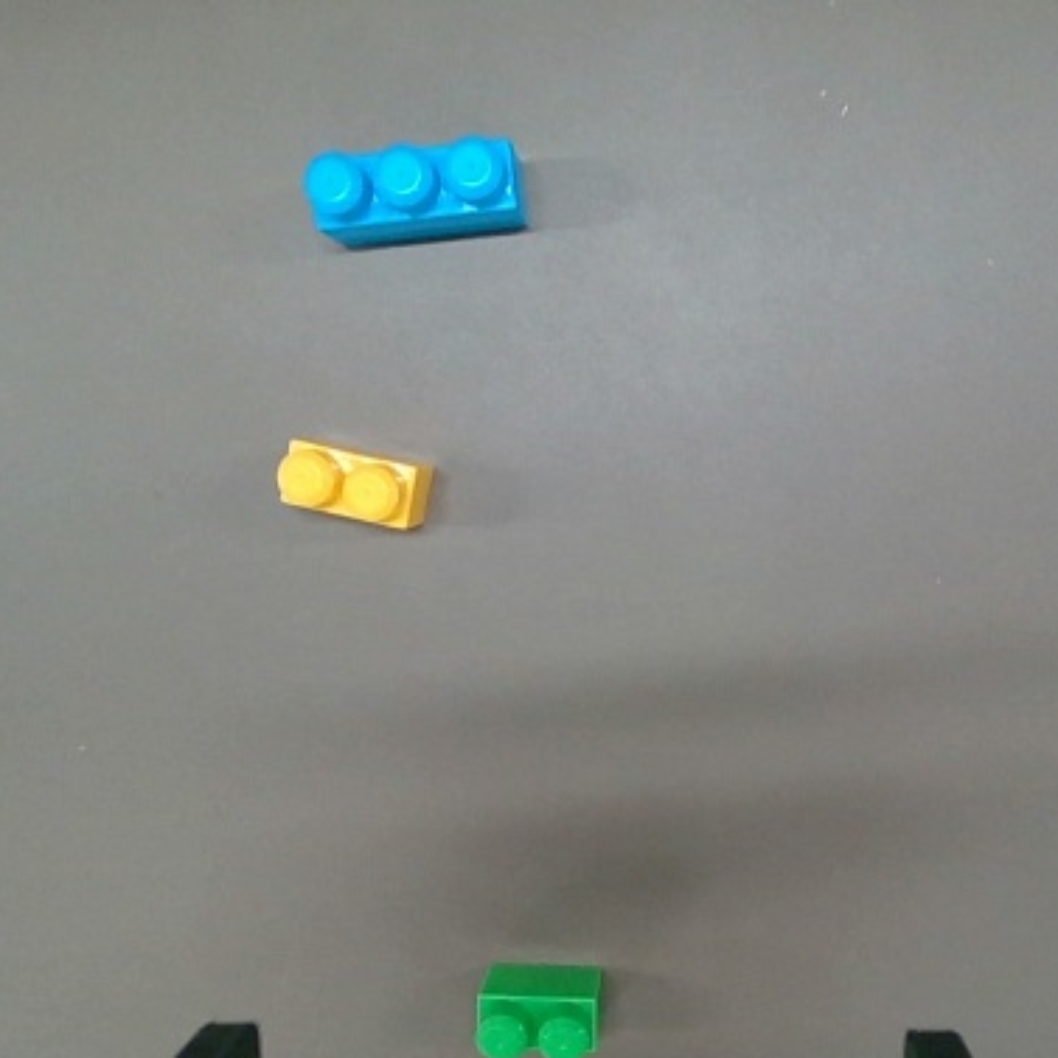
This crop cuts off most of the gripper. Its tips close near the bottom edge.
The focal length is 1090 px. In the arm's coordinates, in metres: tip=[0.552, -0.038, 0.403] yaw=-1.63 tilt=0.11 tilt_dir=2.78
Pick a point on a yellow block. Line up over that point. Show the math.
Yellow block: pixel (355, 484)
Spot straight below the gripper: (662, 606)
Offset right in the image: about -0.142 m
Offset up in the image: about 0.069 m
Image right, in the arm's axes = (cos(yaw), sin(yaw)) = (cos(-1.63), sin(-1.63)) = (-0.059, -0.998)
Image up, in the arm's axes = (-sin(yaw), cos(yaw)) = (0.998, -0.059)
Move = offset right * image right + offset up * image up = -0.142 * (-0.059, -0.998) + 0.069 * (0.998, -0.059) = (0.077, 0.138) m
New position = tip + move = (0.552, -0.038) + (0.077, 0.138) = (0.629, 0.100) m
Distance to move = sqrt(0.077^2 + 0.138^2) = 0.158 m
Lined up already (within 0.02 m)? 0.158 >= 0.02, so no
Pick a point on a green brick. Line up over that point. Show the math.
Green brick: pixel (540, 1014)
Spot straight below the gripper: (662, 606)
Offset right in the image: about -0.068 m
Offset up in the image: about -0.206 m
Image right, in the arm's axes = (cos(yaw), sin(yaw)) = (cos(-1.63), sin(-1.63)) = (-0.059, -0.998)
Image up, in the arm's axes = (-sin(yaw), cos(yaw)) = (0.998, -0.059)
Move = offset right * image right + offset up * image up = -0.068 * (-0.059, -0.998) + (-0.206) * (0.998, -0.059) = (-0.202, 0.080) m
New position = tip + move = (0.552, -0.038) + (-0.202, 0.080) = (0.350, 0.042) m
Distance to move = sqrt((-0.202)^2 + 0.080^2) = 0.217 m
Lined up already (within 0.02 m)? 0.217 >= 0.02, so no
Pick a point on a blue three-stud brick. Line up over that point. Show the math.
Blue three-stud brick: pixel (416, 189)
Spot straight below the gripper: (662, 606)
Offset right in the image: about -0.105 m
Offset up in the image: about 0.199 m
Image right, in the arm's axes = (cos(yaw), sin(yaw)) = (cos(-1.63), sin(-1.63)) = (-0.059, -0.998)
Image up, in the arm's axes = (-sin(yaw), cos(yaw)) = (0.998, -0.059)
Move = offset right * image right + offset up * image up = -0.105 * (-0.059, -0.998) + 0.199 * (0.998, -0.059) = (0.205, 0.093) m
New position = tip + move = (0.552, -0.038) + (0.205, 0.093) = (0.757, 0.055) m
Distance to move = sqrt(0.205^2 + 0.093^2) = 0.225 m
Lined up already (within 0.02 m)? 0.225 >= 0.02, so no
